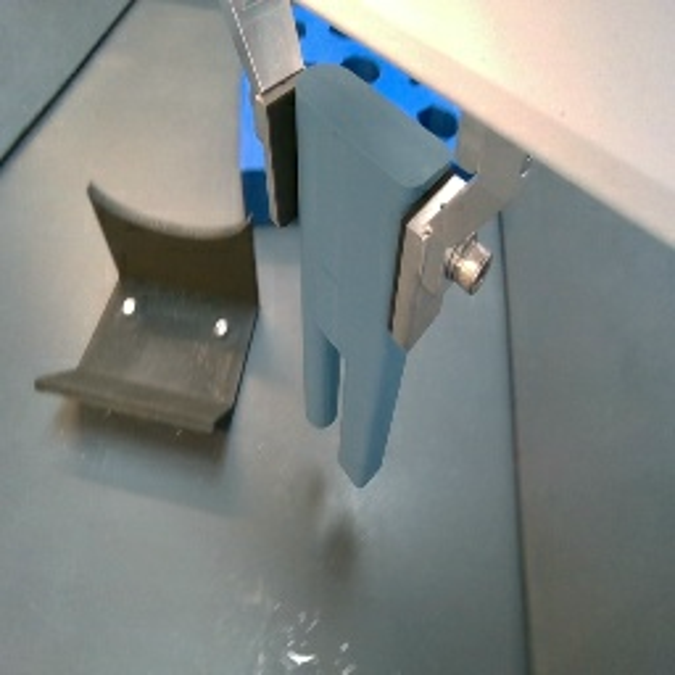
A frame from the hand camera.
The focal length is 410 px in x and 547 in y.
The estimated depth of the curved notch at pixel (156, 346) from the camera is 12 inches.
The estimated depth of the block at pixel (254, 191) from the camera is 14 inches.
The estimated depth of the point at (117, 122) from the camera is 17 inches.
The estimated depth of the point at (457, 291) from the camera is 14 inches.
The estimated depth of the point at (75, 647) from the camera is 9 inches.
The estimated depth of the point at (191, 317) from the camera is 13 inches.
